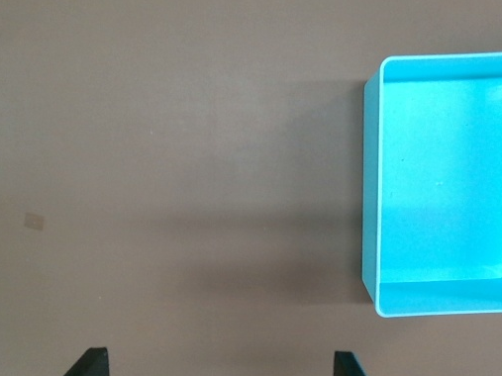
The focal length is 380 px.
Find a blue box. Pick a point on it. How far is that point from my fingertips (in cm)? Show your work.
Where the fingertips would meet: at (224, 360), depth ≈ 16.4 cm
Blue box: at (463, 220), depth ≈ 57.2 cm
Forward = object depth − fingertip depth = 57.2 − 16.4 = 40.8 cm
Right of the fingertips ≈ 33.2 cm
Down from the fingertips ≈ -6.1 cm
Straight-line distance = √(forward² + right² + down²) = √(40.8² + 33.2² + (-6.1)²) = 53.0 cm
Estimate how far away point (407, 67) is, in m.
0.471
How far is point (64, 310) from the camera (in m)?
0.609
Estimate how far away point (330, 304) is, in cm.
60.0
